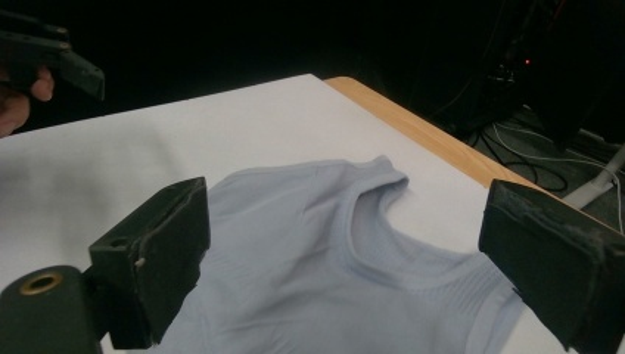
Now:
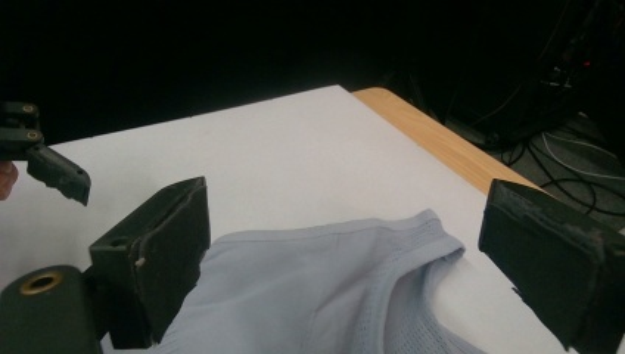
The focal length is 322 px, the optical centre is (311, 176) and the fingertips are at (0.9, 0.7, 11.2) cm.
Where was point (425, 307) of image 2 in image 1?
[380, 215]
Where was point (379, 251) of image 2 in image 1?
[346, 179]
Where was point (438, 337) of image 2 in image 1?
[390, 233]
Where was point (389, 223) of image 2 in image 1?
[354, 163]
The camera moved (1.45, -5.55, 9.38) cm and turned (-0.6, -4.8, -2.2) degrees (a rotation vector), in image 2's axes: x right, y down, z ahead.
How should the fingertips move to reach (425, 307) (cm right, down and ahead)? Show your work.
Match in image 1: (380, 215)
Lens distortion: small
With the camera's turn undone = (380, 215) rotated by (0.6, 4.8, 2.2) degrees = (407, 216)
Parallax in y = 216 - 307 = -91 px
Pixels from centre = 216 - 176 = 40 px
Depth = (focal length * move down - pixels from centre * move ahead) / parallax = (322 * (-5.55) - 40 * 9.38) / (-91) = (-1787.1 - 375.2) / (-91) = -2162.3 / (-91) = 23.8 cm
Right of the camera = (x - centre x) * depth / focal length = (425 - 311) * 23.8 / 322 = 8.4 cm
Down from the camera = (y - centre y) * depth / focal length = (307 - 176) * 23.8 / 322 = 9.7 cm
Offset = (right, down, depth) - fingertips = (8.4, 9.7, 23.8) - (0.9, 0.7, 11.2) = (7.5, 9.0, 12.6) cm
Between the fingers? no
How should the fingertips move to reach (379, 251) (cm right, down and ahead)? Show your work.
Match in image 1: (346, 179)
Lens distortion: small
With the camera's turn undone = (346, 179) rotated by (0.6, 4.8, 2.2) degrees = (374, 178)
Parallax in y = 178 - 251 = -73 px
Pixels from centre = 178 - 176 = 2 px
Depth = (focal length * move down - pixels from centre * move ahead) / parallax = (322 * (-5.55) - 2 * 9.38) / (-73) = (-1787.1 - 18.76) / (-73) = -1805.86 / (-73) = 24.7 cm
Right of the camera = (x - centre x) * depth / focal length = (379 - 311) * 24.7 / 322 = 5.2 cm
Down from the camera = (y - centre y) * depth / focal length = (251 - 176) * 24.7 / 322 = 5.8 cm
Offset = (right, down, depth) - fingertips = (5.2, 5.8, 24.7) - (0.9, 0.7, 11.2) = (4.3, 5.1, 13.5) cm
Between the fingers? no
